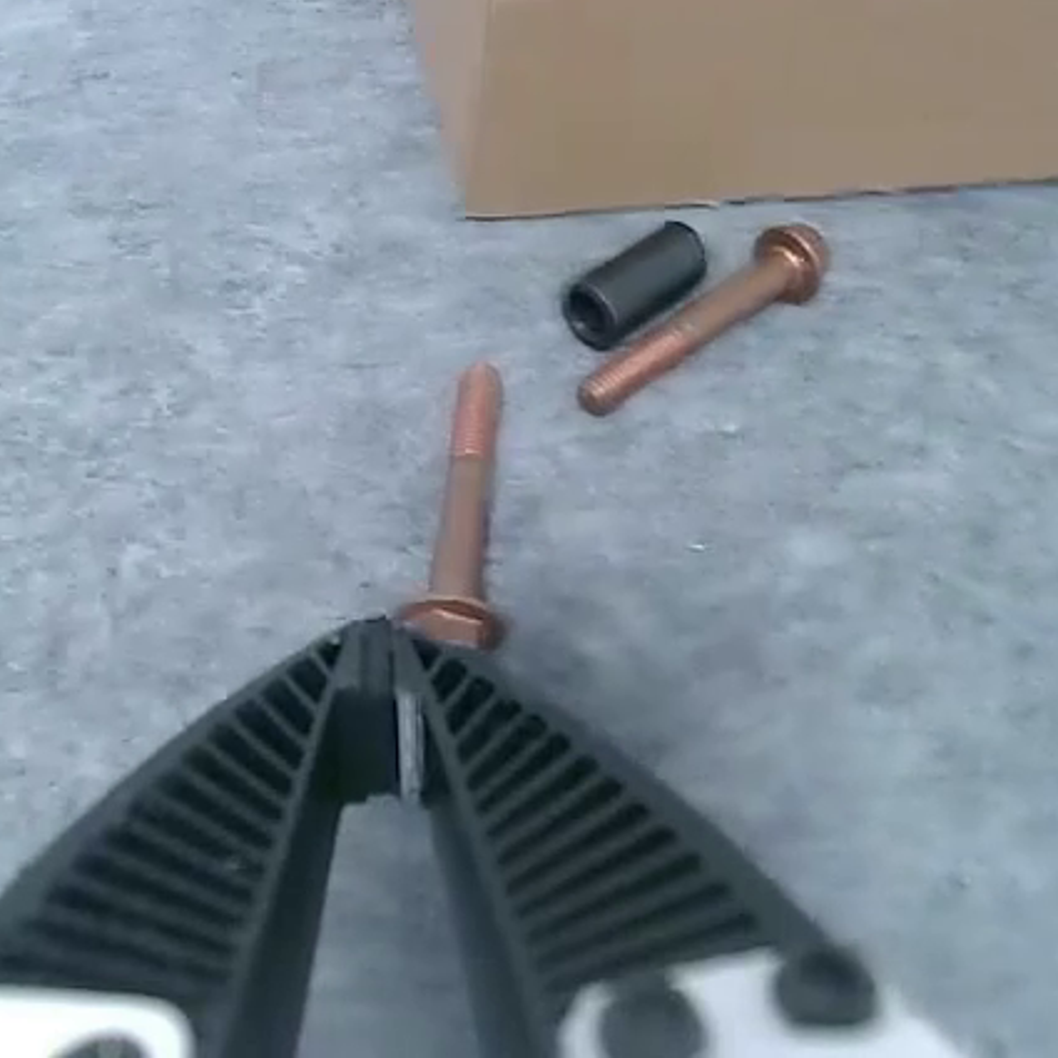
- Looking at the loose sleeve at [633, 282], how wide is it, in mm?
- 18 millimetres.
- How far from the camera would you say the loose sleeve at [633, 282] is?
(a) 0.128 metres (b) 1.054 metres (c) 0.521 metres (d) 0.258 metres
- d
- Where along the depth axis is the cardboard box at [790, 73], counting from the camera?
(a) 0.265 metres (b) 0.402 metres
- a
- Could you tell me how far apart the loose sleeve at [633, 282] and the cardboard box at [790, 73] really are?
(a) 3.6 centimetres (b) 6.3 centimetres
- b
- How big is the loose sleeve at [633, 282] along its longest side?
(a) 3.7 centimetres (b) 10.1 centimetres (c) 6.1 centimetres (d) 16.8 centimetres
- a
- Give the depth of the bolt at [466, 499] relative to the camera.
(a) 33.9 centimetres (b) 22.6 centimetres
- b
